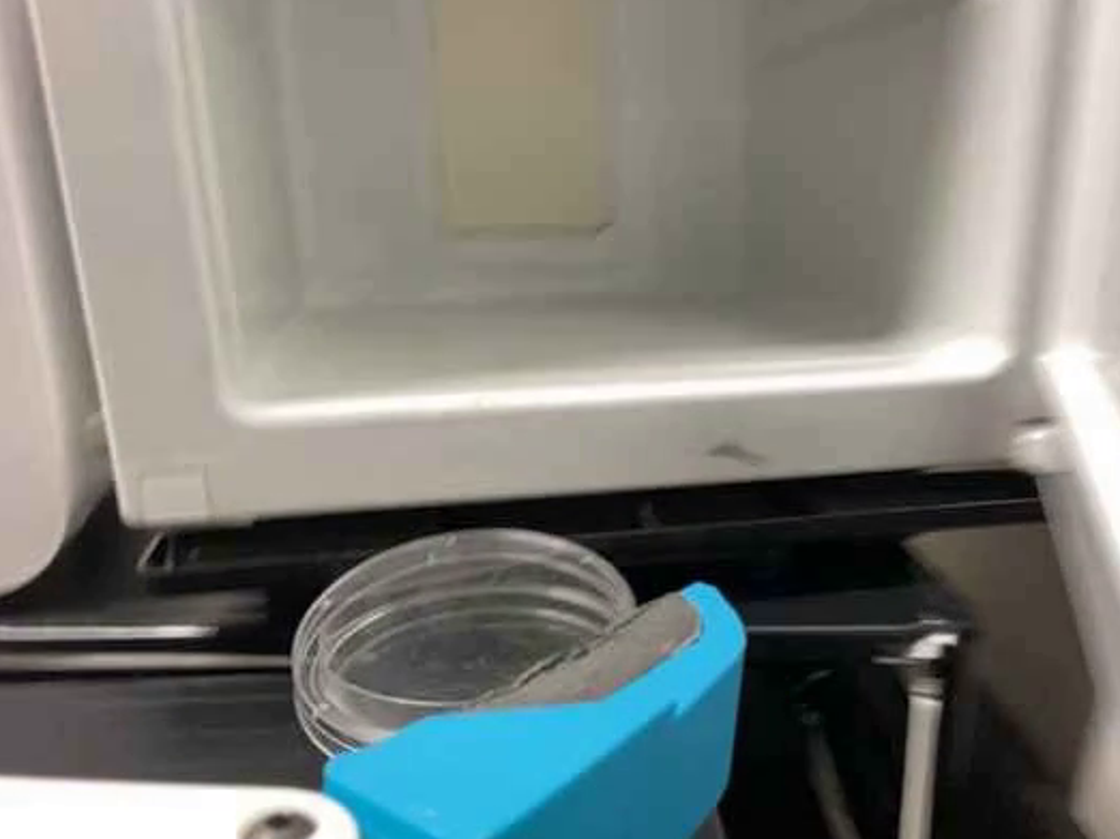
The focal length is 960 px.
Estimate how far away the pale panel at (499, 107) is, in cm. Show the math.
Real span ≈ 9.5 cm
Opposite edges: (436, 107), (603, 107)
Span in the image = 603 − 436 = 167 px
Distance from the camera = focal length × real span / span in the image = 960 × 9.5 / 167 = 54.6 cm
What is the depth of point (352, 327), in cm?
51.0
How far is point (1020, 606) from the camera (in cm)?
45.7
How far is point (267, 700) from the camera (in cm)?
30.9
